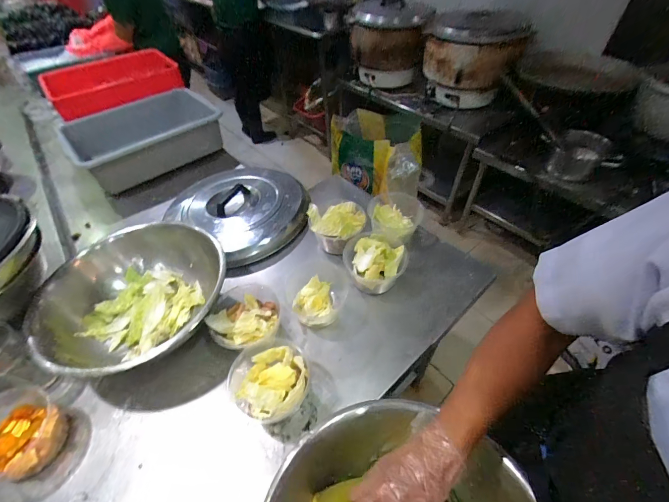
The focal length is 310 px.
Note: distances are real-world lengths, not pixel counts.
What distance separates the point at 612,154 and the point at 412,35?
3.453ft

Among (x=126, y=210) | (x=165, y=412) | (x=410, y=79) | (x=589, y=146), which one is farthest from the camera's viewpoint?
(x=410, y=79)

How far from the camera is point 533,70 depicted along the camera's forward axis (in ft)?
4.061

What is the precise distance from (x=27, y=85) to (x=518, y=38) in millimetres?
2053

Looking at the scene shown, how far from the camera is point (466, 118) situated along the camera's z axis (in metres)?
1.548

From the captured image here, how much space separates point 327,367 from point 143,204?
86.4 centimetres

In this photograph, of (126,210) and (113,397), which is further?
(126,210)

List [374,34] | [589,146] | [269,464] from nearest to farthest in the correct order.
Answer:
1. [269,464]
2. [589,146]
3. [374,34]

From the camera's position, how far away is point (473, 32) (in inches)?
46.20

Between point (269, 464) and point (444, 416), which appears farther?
point (269, 464)

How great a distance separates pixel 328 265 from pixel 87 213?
0.840m

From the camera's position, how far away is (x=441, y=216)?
187.5cm

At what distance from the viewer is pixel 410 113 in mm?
1686

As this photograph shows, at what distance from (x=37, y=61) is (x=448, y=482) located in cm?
240.5

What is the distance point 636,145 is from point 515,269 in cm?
72.9

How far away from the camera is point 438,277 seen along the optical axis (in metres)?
0.773

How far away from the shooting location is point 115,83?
3.774ft

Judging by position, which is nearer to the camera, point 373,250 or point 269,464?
point 269,464

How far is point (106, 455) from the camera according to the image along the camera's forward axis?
0.546m

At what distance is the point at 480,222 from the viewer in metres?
1.811

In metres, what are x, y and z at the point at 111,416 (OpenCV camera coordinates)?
(-0.424, 0.315, 0.585)

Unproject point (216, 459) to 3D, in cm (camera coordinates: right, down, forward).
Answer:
(-21.2, 37.4, 55.4)

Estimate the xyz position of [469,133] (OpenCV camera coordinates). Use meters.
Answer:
(0.696, -0.608, 1.593)
